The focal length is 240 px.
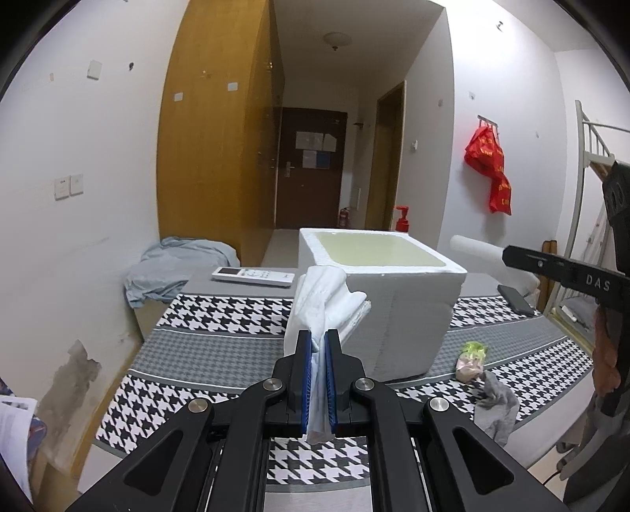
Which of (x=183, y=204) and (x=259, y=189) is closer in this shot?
(x=183, y=204)

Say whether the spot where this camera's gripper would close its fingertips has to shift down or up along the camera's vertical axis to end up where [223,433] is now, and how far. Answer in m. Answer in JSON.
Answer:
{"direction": "down", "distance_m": 0.018}

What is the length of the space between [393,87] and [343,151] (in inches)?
67.01

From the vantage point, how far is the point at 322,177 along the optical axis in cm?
372.0

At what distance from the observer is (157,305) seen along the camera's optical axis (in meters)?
1.004

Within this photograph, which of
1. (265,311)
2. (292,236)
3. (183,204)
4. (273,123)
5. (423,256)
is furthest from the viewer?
(292,236)

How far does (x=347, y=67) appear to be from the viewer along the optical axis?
240.5cm

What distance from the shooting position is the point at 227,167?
1265 millimetres

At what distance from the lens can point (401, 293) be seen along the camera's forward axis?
235 mm

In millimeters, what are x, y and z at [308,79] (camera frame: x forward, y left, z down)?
(2990, 130, -3143)

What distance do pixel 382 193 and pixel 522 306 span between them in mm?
2533

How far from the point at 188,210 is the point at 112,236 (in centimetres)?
55.6

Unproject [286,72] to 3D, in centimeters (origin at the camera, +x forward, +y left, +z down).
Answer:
(268.7, 45.8, -302.7)

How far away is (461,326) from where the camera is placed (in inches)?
16.71

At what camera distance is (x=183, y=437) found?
0.050m

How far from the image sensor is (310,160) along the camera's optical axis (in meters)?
3.591

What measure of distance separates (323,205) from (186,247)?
291.5cm

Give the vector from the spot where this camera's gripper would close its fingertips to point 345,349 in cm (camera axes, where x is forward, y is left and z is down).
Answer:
(12.0, -3.1, 4.5)

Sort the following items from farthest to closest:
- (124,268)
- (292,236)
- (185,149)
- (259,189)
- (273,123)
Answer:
(292,236) → (273,123) → (259,189) → (185,149) → (124,268)

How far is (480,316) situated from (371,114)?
3.145m

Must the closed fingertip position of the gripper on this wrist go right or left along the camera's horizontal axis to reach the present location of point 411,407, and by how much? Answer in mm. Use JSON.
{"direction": "right", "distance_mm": 33}

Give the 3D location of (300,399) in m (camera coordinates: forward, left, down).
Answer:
(0.073, 0.005, 0.042)

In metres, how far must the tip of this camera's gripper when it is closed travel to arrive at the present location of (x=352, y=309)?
0.034

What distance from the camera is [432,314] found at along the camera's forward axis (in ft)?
0.852

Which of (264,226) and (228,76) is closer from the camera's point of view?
(228,76)

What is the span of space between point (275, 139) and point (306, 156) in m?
0.685

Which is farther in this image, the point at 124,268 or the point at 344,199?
the point at 344,199
